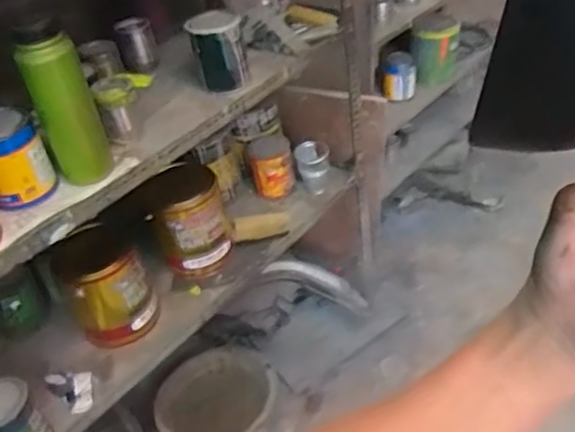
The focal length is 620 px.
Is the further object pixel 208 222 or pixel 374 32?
pixel 374 32

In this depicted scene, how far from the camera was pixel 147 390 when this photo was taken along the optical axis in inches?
65.19

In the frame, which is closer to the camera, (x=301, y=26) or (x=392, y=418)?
(x=392, y=418)

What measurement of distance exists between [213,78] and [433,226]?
1115 millimetres

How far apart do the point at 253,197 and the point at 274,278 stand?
0.918 feet

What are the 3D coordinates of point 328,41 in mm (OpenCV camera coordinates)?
(88, -374, 1312)

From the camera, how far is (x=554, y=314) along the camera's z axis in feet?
1.11

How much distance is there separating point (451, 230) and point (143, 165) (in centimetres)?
129.9

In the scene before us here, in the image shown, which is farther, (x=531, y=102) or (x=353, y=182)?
(x=353, y=182)

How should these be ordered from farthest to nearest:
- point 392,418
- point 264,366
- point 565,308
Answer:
point 264,366, point 392,418, point 565,308

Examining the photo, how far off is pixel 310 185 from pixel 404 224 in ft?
2.21

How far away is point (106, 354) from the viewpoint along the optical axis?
1225mm

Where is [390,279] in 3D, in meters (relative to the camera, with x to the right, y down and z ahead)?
(0.326, 0.201, 1.955)

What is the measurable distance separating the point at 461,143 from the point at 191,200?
1.27 metres

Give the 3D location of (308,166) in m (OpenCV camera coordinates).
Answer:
(0.051, -0.122, 1.495)

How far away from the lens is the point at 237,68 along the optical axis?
3.886 feet

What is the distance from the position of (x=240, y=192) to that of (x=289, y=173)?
16.1 centimetres

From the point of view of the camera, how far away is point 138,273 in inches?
47.59

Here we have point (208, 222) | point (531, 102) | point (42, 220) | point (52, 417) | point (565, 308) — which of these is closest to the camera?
point (531, 102)

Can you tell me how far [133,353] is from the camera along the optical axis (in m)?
1.22

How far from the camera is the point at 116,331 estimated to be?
1236 mm

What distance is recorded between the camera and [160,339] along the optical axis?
4.069 ft

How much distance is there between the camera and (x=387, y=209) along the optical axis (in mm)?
2162
